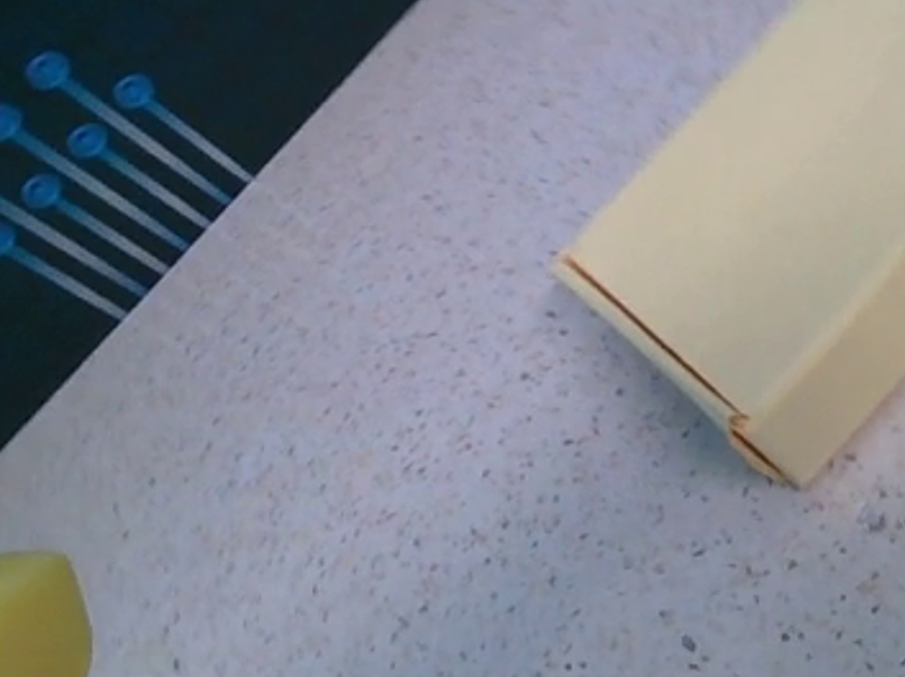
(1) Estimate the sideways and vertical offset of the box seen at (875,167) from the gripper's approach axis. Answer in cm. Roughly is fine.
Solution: Right: 9 centimeters / down: 4 centimeters.
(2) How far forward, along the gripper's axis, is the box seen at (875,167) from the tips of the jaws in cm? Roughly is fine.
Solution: Approximately 20 centimeters.
